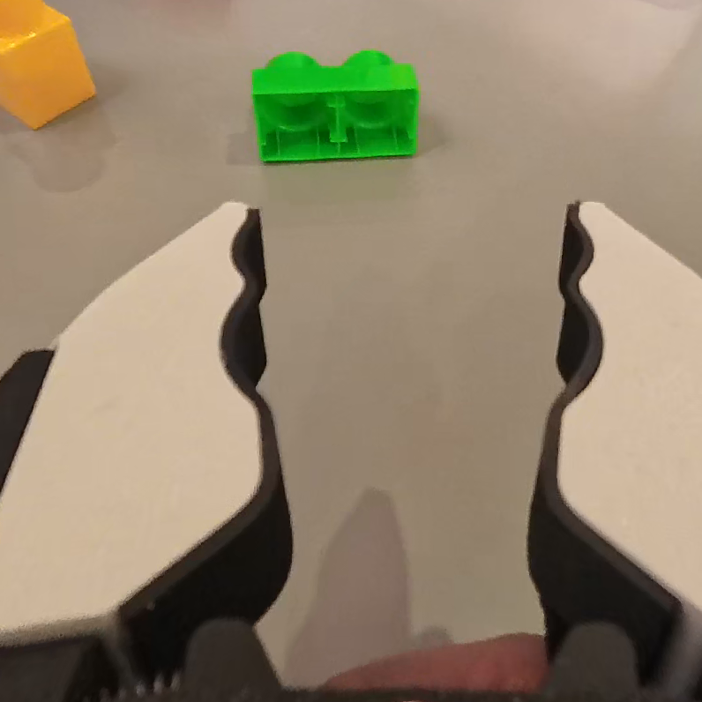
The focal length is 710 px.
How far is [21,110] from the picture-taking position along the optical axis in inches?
11.33

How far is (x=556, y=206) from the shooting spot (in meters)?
0.273

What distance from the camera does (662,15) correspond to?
13.51 inches

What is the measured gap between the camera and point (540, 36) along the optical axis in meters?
0.332

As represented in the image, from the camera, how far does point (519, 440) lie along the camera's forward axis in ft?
0.728

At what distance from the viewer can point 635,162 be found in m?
0.286
